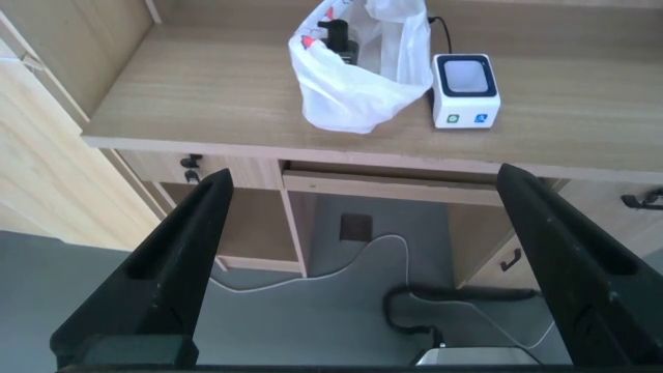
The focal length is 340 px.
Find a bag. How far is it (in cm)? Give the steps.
Location: (355, 94)
Opposite edges: (293, 66), (430, 66)
Size in pixels = 430 - 293 = 137 px
Actual size ≈ 21.9 cm
Distance from the camera = focal length * actual size / size in pixels = 340 * 21.9 / 137 = 54.4 cm
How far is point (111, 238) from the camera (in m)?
1.081
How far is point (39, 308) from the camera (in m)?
1.123
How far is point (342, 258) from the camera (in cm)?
120.5
